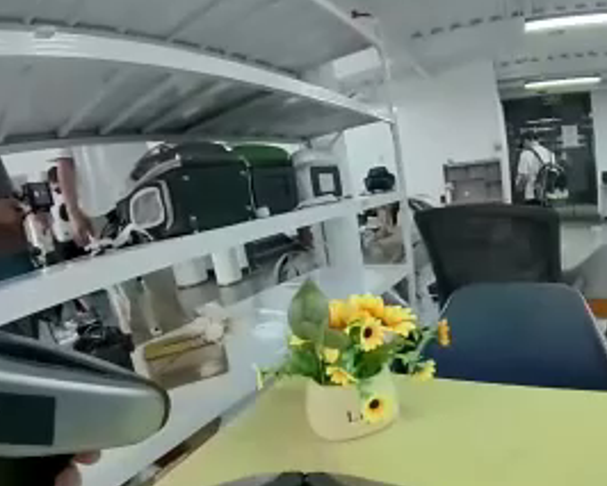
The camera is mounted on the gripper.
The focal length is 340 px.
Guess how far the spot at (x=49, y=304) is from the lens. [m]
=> It's about 0.486 m away.
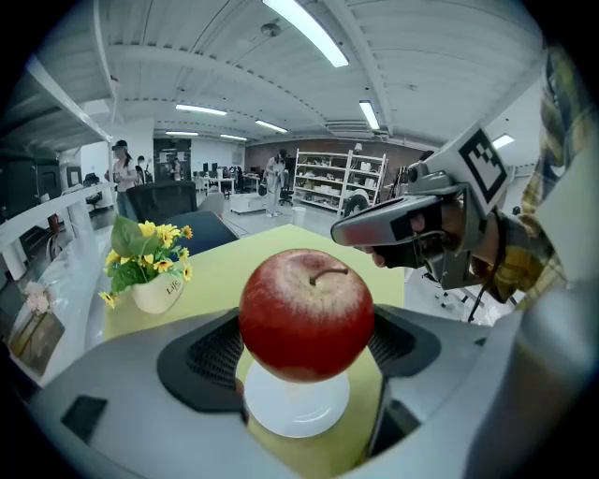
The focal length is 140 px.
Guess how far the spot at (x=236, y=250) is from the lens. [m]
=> It's about 0.476 m away.
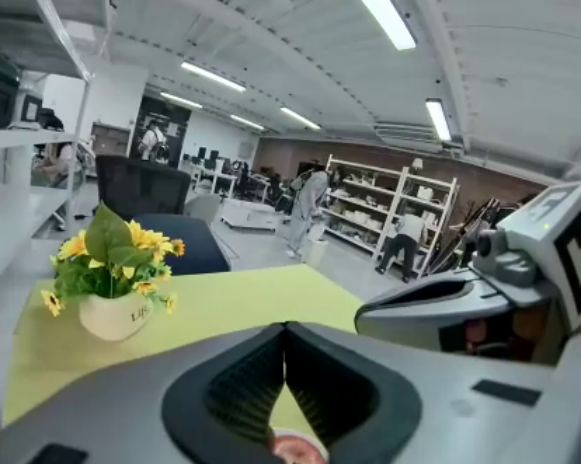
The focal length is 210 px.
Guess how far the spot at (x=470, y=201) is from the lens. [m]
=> It's about 3.373 m away.
